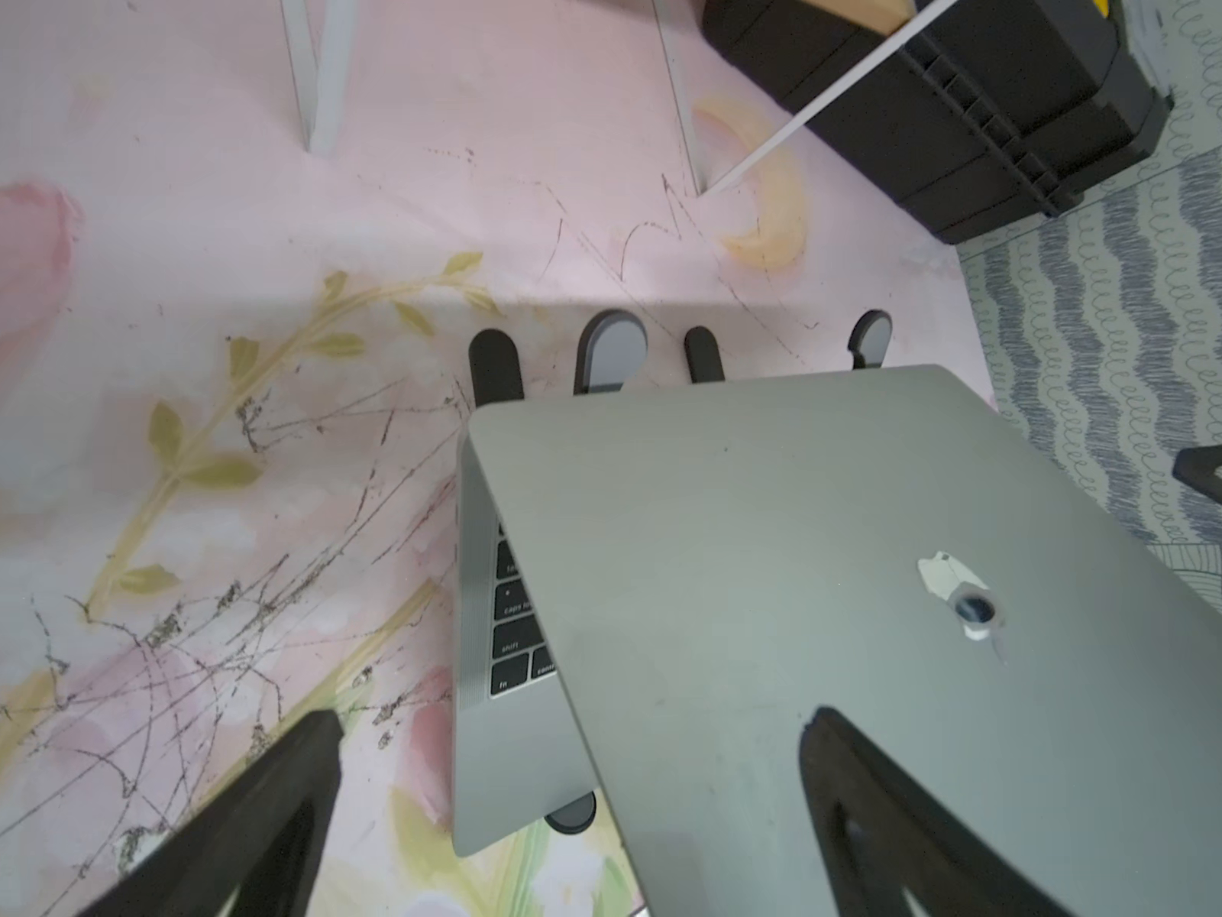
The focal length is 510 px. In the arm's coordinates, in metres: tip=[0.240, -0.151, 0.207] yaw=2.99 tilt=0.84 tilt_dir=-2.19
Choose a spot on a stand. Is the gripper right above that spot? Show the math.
Stand: pixel (609, 349)
Where the gripper would land: (403, 645)
Error right in the picture: about 0.045 m
Error up in the picture: about 0.107 m
Picture right, in the arm's axes = (cos(yaw), sin(yaw)) = (cos(2.99), sin(2.99)) = (-0.989, 0.151)
Picture up, in the arm's axes = (-sin(yaw), cos(yaw)) = (-0.151, -0.989)
Move = error right * picture right + error up * picture up = 0.045 * (-0.989, 0.151) + 0.107 * (-0.151, -0.989) = (-0.061, -0.099) m
New position = tip + move = (0.240, -0.151) + (-0.061, -0.099) = (0.179, -0.250) m
Distance to move = sqrt((-0.061)^2 + (-0.099)^2) = 0.116 m
Lined up (within 0.02 m)? 0.116 >= 0.02, so no
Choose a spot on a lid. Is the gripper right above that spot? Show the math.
Lid: pixel (838, 594)
Where the gripper would land: (403, 645)
Error right in the picture: about 0.105 m
Error up in the picture: about 0.024 m
Picture right, in the arm's axes = (cos(yaw), sin(yaw)) = (cos(2.99), sin(2.99)) = (-0.989, 0.151)
Picture up, in the arm's axes = (-sin(yaw), cos(yaw)) = (-0.151, -0.989)
Move = error right * picture right + error up * picture up = 0.105 * (-0.989, 0.151) + 0.024 * (-0.151, -0.989) = (-0.107, -0.008) m
New position = tip + move = (0.240, -0.151) + (-0.107, -0.008) = (0.133, -0.159) m
Distance to move = sqrt((-0.107)^2 + (-0.008)^2) = 0.107 m
Lined up (within 0.02 m)? 0.107 >= 0.02, so no
